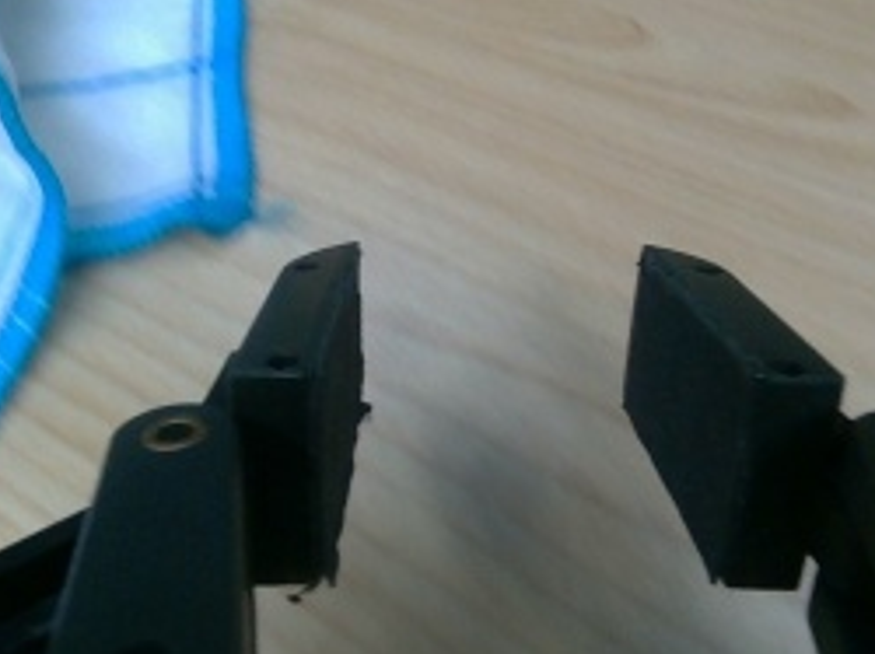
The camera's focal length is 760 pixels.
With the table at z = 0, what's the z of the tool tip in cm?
I'd estimate 2.8cm.
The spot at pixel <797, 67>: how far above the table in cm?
Its height is 0.0cm.
